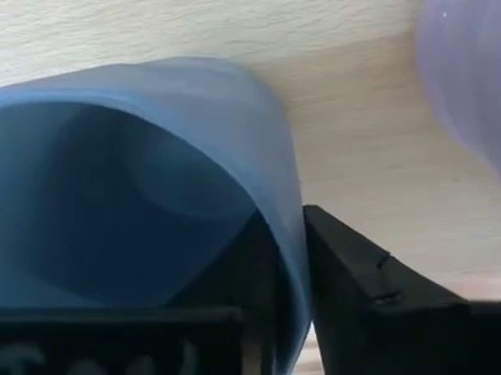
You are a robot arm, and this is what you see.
**Question:** If the jaws kept going straight ahead, would they pass within 5 cm of the grey-blue mug at [80, 211]? (yes/no)
**Answer:** No.

**Question:** After going 4 cm forward, am I still short of the grey-blue mug at [80, 211]? (yes/no)
**Answer:** No.

